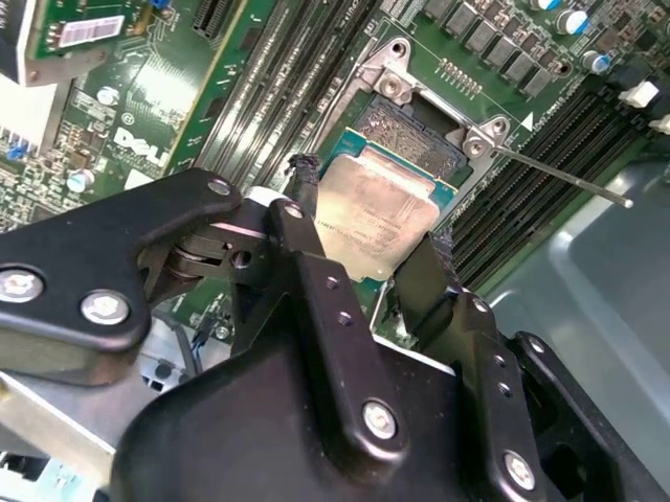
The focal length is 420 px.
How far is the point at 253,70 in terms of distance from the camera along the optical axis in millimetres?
167

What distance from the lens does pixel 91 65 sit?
0.141 m

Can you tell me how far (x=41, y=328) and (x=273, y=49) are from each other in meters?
0.142

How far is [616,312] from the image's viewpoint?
0.166 metres

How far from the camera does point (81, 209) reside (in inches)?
2.97

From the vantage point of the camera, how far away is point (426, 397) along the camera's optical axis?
0.264 ft

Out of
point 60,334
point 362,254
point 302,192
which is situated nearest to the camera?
point 60,334

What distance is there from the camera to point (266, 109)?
0.176 meters

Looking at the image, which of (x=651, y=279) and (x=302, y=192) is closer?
(x=302, y=192)

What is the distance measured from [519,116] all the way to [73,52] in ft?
0.553

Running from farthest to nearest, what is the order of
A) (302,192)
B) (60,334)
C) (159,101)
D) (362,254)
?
(159,101) > (362,254) > (302,192) > (60,334)

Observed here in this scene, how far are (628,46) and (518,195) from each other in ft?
0.231

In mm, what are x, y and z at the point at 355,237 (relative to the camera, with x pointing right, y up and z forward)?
(8, 4, 148)

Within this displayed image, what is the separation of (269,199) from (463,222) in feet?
0.389

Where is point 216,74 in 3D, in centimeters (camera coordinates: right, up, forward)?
(-4.1, 6.2, 14.6)

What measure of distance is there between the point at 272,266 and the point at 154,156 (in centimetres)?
12.1

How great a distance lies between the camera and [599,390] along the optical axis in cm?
15.5

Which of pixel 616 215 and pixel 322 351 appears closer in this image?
pixel 322 351

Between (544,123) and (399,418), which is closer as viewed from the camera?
(399,418)

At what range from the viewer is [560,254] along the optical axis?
0.670 ft

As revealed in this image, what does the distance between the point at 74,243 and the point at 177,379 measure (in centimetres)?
24.7

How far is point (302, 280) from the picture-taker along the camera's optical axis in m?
0.083

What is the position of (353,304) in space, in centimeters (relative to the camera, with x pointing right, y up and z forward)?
(0.4, -1.1, 8.3)
